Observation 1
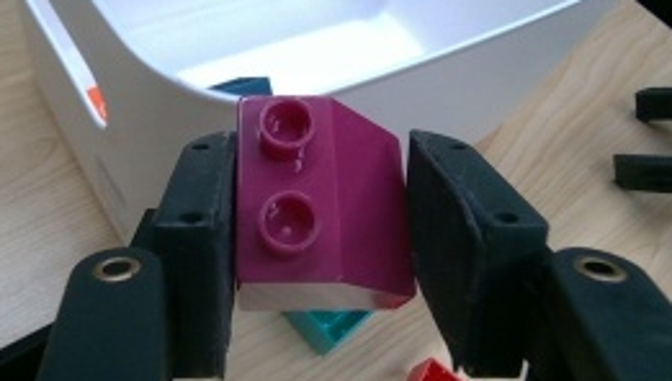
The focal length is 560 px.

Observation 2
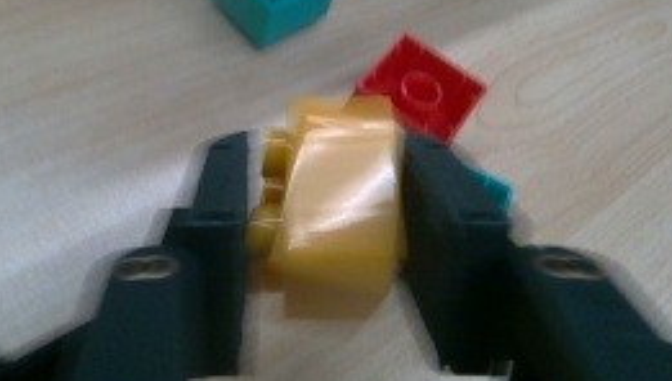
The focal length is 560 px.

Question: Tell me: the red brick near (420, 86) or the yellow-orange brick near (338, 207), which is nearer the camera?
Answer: the yellow-orange brick

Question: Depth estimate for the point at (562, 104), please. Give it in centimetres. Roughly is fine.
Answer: 22 centimetres

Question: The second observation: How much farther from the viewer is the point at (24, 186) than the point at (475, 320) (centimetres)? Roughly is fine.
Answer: 6 centimetres

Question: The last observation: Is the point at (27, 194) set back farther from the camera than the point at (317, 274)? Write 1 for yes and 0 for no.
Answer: 1

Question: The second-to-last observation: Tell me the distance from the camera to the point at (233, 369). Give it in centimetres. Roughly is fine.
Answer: 25 centimetres

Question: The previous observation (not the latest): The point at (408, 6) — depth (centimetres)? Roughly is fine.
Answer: 38 centimetres

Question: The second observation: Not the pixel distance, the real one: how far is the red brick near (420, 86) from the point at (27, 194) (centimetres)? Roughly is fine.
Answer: 12 centimetres

